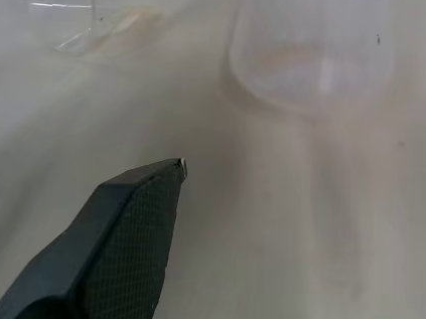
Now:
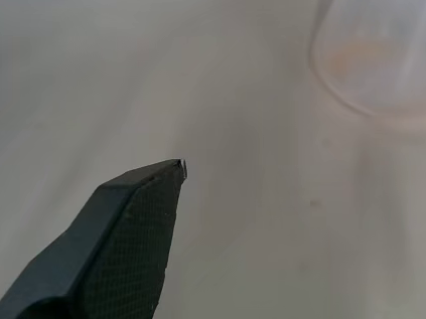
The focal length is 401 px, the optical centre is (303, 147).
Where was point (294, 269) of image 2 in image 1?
[255, 251]
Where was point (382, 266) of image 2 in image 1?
[330, 240]
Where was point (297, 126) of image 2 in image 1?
[245, 132]
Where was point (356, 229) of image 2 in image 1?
[305, 213]
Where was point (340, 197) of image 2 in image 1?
[289, 188]
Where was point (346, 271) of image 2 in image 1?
[300, 247]
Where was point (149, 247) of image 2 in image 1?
on the gripper
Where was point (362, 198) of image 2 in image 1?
[308, 187]
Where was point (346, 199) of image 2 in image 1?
[295, 189]
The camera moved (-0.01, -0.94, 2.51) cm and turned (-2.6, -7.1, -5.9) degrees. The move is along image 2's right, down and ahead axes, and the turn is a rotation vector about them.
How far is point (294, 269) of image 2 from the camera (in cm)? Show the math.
Match in image 1: (255, 251)
Lens distortion: small
With the camera's turn undone = (255, 251) rotated by (2.6, 7.1, 5.9) degrees = (296, 228)
Shift in y = 228 - 269 = -41 px
Pixels from centre = 228 - 147 = 81 px
Depth = (focal length × move down - pixels from centre × move ahead) / shift = (401 × (-0.94) - 81 × 2.51) / (-41) = (-376.94 - 203.31) / (-41) = -580.25 / (-41) = 14.2 cm
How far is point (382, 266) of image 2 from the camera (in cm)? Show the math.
Match in image 1: (330, 240)
Lens distortion: small
With the camera's turn undone = (330, 240) rotated by (2.6, 7.1, 5.9) degrees = (371, 227)
Shift in y = 227 - 266 = -39 px
Pixels from centre = 227 - 147 = 80 px
Depth = (focal length × move down - pixels from centre × move ahead) / shift = (401 × (-0.94) - 80 × 2.51) / (-39) = (-376.94 - 200.8) / (-39) = -577.74 / (-39) = 14.8 cm
